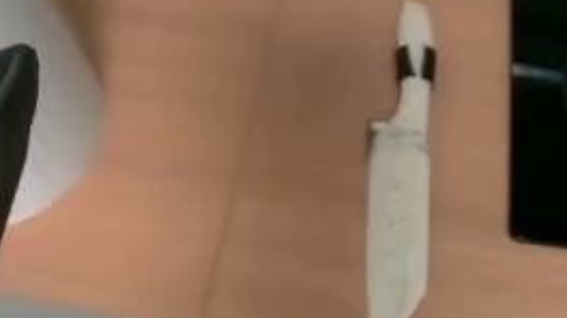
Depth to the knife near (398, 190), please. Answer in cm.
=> About 49.7 centimeters.
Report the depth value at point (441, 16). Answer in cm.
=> About 58.4 centimeters.
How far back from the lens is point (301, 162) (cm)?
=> About 52.6 centimeters.
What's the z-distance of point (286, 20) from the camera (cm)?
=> About 59.1 centimeters.
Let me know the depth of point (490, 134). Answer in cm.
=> About 52.9 centimeters.
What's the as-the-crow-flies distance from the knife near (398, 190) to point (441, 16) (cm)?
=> About 17.4 centimeters.
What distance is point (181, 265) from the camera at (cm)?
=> About 49.3 centimeters.
